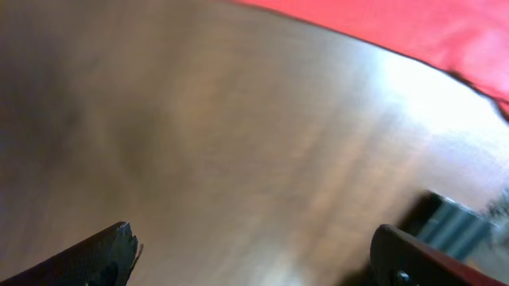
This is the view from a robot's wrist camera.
Prompt: Which way is the red fabric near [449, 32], left or right of the gripper jaws?
Response: Right

Prompt: From the end effector's own viewpoint, up or down to point at the red fabric?
Response: Up

